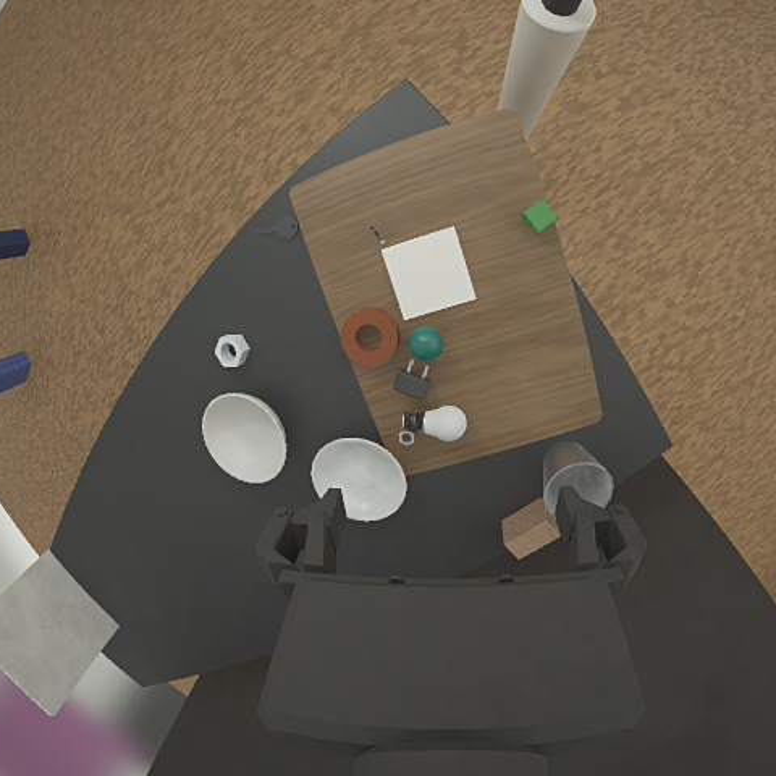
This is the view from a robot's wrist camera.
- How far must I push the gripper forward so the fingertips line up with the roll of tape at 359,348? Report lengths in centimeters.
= 30.1
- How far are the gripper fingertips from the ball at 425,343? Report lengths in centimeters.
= 28.2
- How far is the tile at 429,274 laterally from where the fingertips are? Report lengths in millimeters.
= 22 to the left
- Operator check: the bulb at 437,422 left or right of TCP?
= left
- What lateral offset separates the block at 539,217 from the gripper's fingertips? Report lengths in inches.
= 3.7 to the right
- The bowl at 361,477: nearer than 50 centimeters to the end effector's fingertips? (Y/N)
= Y
